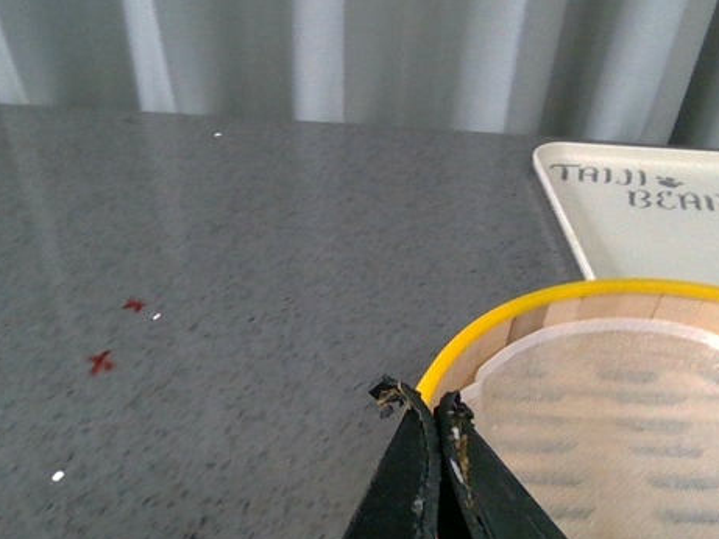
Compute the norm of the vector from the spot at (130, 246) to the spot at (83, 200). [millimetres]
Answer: 81 mm
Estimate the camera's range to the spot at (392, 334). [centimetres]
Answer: 32.9 cm
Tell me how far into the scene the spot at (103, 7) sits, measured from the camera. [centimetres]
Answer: 55.2 cm
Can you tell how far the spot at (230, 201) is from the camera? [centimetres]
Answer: 45.4 cm
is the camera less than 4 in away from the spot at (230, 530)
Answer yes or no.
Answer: no
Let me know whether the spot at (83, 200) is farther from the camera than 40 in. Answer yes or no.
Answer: no
